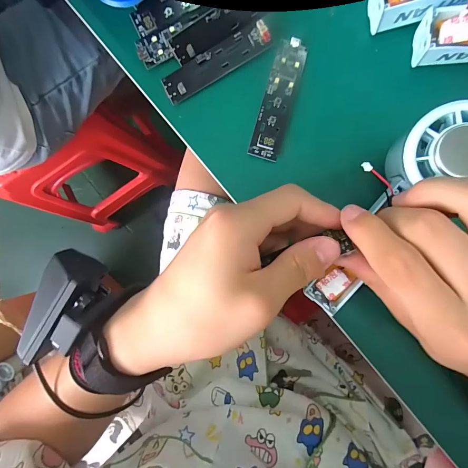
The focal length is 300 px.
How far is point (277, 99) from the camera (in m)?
0.229
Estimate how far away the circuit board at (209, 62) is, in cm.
23.8
